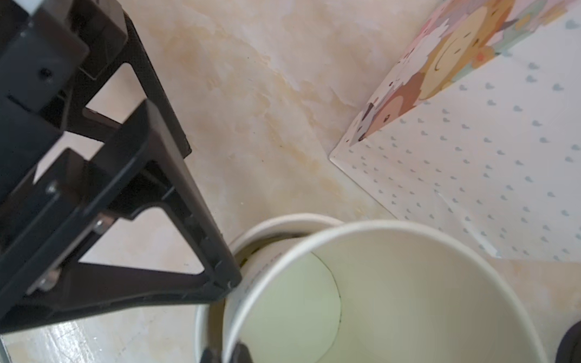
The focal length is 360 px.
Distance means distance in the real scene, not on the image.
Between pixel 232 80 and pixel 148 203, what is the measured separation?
0.218m

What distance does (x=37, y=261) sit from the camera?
7.6cm

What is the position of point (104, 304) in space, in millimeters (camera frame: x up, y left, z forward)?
(-35, 56, 104)

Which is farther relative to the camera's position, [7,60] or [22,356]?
[22,356]

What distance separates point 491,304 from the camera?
0.369ft

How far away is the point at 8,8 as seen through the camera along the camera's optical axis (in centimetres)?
8.6

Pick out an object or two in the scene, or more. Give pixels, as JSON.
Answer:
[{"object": "top cup", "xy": [401, 354]}]

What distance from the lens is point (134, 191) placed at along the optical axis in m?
0.085

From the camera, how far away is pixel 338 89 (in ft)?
1.025

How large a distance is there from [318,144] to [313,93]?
1.63 inches

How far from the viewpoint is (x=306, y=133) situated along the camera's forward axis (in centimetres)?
29.8

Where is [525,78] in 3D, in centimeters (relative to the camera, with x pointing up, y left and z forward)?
(3.6, -8.3, 14.9)

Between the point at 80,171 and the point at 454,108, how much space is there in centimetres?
16.0

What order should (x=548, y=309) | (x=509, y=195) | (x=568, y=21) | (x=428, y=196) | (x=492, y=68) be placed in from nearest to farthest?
(x=568, y=21)
(x=492, y=68)
(x=509, y=195)
(x=428, y=196)
(x=548, y=309)

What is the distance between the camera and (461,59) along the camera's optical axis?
0.559ft

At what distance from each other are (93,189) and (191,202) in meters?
0.027

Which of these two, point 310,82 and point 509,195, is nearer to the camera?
point 509,195

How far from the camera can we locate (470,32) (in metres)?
0.182
